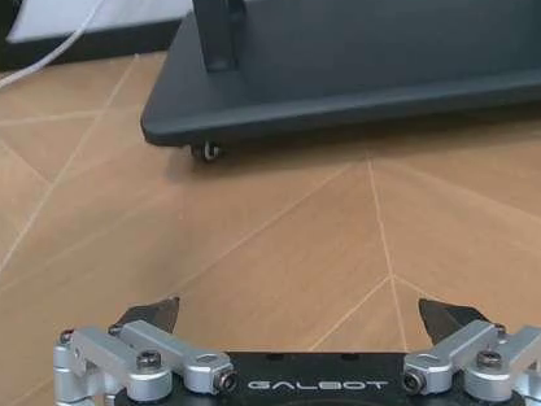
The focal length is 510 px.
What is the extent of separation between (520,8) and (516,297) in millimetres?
439

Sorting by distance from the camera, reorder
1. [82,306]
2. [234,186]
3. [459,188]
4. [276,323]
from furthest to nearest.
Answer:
[234,186]
[459,188]
[82,306]
[276,323]

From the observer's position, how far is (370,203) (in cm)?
53.1

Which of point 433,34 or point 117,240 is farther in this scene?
point 433,34

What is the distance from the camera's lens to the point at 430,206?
0.511m

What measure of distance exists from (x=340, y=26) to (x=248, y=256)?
1.269 ft

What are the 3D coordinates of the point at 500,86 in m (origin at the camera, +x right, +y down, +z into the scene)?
(0.238, -0.121, 0.520)

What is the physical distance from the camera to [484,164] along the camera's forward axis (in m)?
0.554

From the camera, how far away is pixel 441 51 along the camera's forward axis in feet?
1.946

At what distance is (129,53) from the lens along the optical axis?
0.991 m

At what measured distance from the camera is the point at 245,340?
16.42 inches

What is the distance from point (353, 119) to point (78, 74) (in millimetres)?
636

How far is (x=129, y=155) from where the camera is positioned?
2.264 feet

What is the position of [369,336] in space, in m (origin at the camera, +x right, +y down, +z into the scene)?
(0.078, 0.106, 0.402)

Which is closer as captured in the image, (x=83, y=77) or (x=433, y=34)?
(x=433, y=34)

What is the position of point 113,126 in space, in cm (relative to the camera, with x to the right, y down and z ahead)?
(-23.6, -11.6, 76.2)

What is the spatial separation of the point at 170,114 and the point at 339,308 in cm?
28.8

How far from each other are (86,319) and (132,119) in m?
0.389

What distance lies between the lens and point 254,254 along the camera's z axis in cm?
49.6

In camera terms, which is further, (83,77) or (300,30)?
(83,77)

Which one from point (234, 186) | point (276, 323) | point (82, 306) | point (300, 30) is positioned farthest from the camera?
point (300, 30)

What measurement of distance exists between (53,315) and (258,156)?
0.296m

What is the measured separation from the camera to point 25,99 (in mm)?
905
